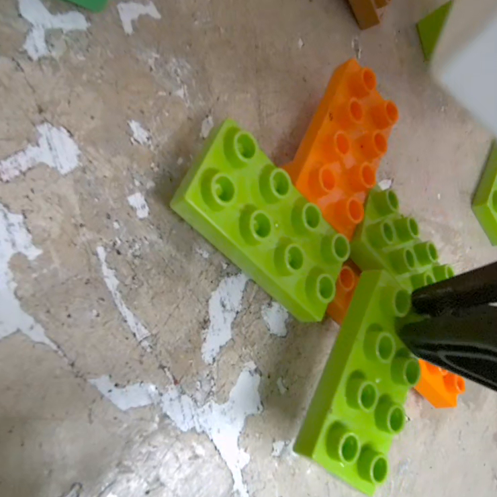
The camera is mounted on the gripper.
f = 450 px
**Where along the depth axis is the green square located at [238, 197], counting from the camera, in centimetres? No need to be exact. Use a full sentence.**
From the lens, the green square located at [238, 197] is about 14 cm away.

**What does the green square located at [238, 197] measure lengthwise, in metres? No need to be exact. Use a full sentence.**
From one end to the other, the green square located at [238, 197] is roughly 0.06 m.

